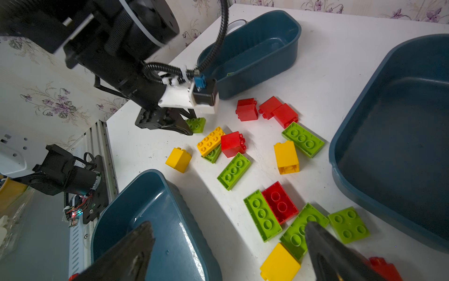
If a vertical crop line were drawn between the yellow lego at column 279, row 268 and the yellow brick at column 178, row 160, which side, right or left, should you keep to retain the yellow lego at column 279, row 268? right
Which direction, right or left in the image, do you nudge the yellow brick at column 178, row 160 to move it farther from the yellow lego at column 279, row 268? left
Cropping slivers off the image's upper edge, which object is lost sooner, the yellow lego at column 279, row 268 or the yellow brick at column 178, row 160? the yellow brick
